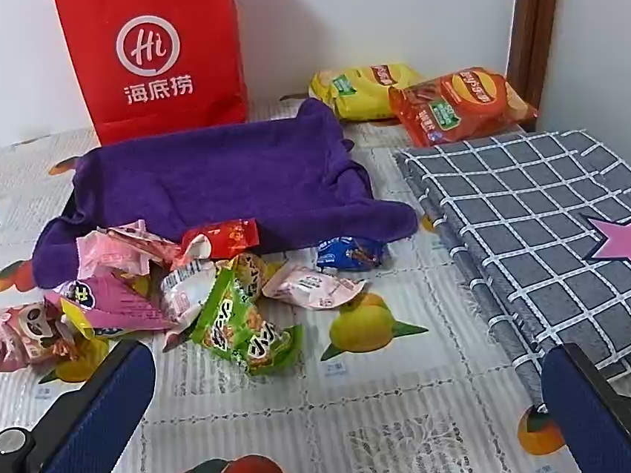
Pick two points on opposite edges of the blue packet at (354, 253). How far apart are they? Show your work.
True size ≈ 5.9 cm
Edge pixels: (318, 251), (383, 255)
Apparent size = sqrt((383 - 318)^2 + (255 - 251)^2) = 65 px
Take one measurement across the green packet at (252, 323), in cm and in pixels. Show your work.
True size ≈ 8.0 cm
Edge pixels: (207, 298), (299, 349)
Apparent size = sqrt((299 - 207)^2 + (349 - 298)^2) = 105 px
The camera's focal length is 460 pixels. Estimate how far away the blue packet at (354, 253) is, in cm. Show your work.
Distance = focal length * true size / apparent size = 460 * 5.9 / 65 = 41.8 cm
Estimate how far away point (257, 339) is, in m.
0.307
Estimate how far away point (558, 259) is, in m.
0.369
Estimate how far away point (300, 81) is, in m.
0.717
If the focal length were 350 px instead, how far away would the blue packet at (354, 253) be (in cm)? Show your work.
Distance = focal length * true size / apparent size = 350 * 5.9 / 65 = 31.8 cm
